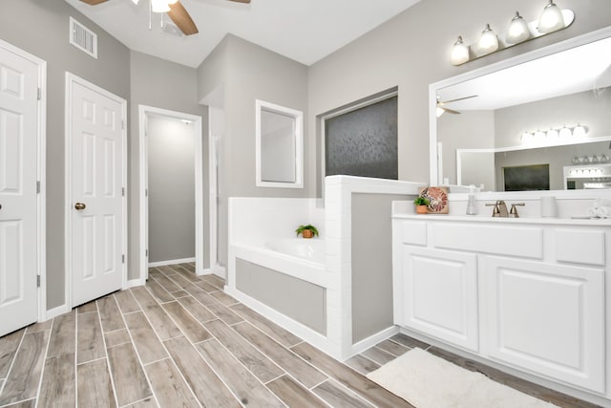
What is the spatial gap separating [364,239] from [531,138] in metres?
1.30

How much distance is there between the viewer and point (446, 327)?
185 cm

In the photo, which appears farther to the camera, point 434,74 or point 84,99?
point 84,99

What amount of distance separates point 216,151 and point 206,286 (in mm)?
1812

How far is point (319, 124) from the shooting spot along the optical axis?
12.1ft

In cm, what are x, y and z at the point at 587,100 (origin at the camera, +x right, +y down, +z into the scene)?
(168, -61, 168)

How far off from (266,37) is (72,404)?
337 centimetres

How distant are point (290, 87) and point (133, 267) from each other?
2905 millimetres

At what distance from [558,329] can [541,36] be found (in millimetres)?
1758

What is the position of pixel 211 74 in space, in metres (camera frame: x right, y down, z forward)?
(-1.15, -1.58, 3.44)

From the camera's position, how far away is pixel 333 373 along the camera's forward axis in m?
1.65

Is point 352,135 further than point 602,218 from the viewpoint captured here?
Yes

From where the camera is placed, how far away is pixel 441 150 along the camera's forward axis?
2314 millimetres

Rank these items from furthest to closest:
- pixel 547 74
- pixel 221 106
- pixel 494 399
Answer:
pixel 221 106 → pixel 547 74 → pixel 494 399

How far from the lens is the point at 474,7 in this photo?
2109mm

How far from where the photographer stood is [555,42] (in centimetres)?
176

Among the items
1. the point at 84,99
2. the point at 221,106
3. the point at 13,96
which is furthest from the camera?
the point at 221,106

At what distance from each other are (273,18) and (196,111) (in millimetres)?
1697

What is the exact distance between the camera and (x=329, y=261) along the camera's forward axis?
6.04 ft

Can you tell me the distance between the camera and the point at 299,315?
2.11 meters

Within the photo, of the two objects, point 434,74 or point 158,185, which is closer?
point 434,74

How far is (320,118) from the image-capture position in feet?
12.1

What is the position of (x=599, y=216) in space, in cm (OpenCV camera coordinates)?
(155, 7, 149)
